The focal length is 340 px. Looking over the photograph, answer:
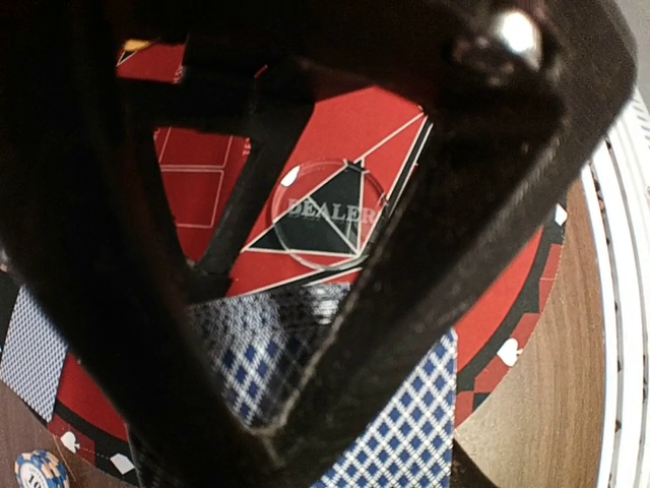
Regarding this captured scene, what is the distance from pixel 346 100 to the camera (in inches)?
7.90

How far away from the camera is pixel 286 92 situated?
9.5 centimetres

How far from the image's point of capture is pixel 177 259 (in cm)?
10.2

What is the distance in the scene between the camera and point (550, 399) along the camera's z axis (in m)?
0.159

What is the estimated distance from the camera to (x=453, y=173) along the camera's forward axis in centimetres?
3.7

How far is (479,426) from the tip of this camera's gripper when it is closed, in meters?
0.107

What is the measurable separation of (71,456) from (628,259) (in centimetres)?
39.4

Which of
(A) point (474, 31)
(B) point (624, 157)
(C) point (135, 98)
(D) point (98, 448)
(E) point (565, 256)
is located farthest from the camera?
(B) point (624, 157)

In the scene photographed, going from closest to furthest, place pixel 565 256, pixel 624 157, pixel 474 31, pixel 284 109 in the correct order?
pixel 474 31
pixel 284 109
pixel 565 256
pixel 624 157

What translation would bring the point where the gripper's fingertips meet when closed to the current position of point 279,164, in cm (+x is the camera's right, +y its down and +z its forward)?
(-1.9, -8.3, 1.8)

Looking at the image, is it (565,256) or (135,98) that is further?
(565,256)

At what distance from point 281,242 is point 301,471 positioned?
5.51 inches

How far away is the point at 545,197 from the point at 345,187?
15.4 cm

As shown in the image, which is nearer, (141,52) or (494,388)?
(494,388)

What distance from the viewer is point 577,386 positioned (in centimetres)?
16.1

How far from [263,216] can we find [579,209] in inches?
8.03

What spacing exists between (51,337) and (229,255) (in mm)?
158

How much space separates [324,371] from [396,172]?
16.3cm

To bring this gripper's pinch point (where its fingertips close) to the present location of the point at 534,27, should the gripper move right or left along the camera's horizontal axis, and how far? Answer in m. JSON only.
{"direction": "right", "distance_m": 0.017}

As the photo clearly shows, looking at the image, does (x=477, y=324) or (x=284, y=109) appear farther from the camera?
(x=477, y=324)

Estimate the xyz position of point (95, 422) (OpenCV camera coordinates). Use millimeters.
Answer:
(-138, 98, 149)

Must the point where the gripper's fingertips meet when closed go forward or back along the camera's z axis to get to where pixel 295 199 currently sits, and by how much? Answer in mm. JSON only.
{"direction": "forward", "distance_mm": 86}

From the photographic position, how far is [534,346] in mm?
167

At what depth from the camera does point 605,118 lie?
0.026 metres

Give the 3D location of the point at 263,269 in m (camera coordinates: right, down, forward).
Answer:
(-0.036, 0.008, 0.173)

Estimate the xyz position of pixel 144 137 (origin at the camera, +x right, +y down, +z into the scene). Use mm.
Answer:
(-58, -36, 90)

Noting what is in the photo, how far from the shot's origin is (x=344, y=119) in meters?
0.197
